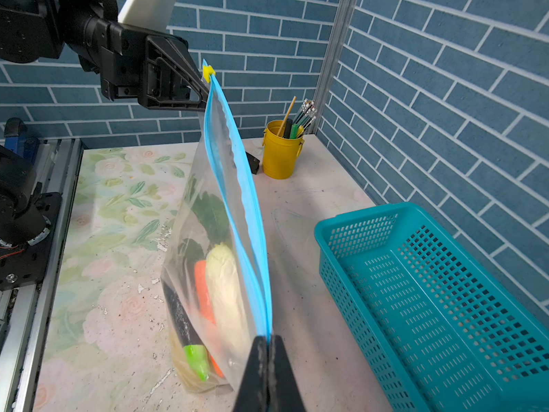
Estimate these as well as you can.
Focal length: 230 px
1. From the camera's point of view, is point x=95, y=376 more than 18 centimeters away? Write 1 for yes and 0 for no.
1
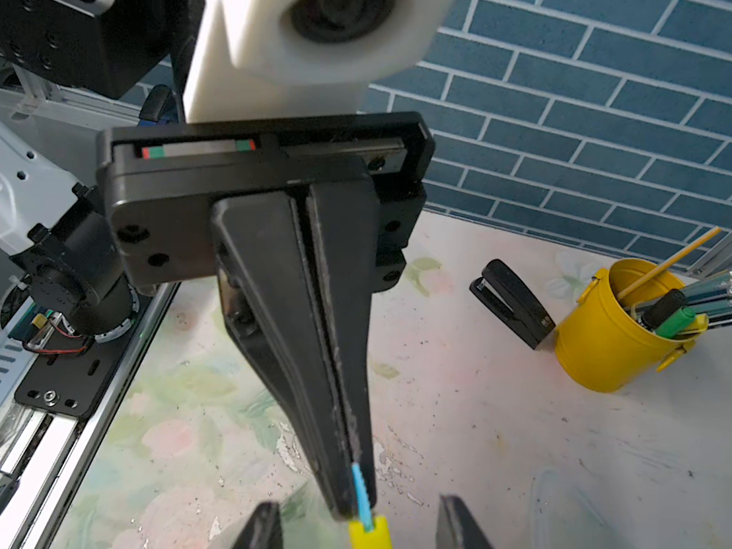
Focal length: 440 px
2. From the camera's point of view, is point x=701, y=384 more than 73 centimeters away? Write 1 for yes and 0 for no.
0
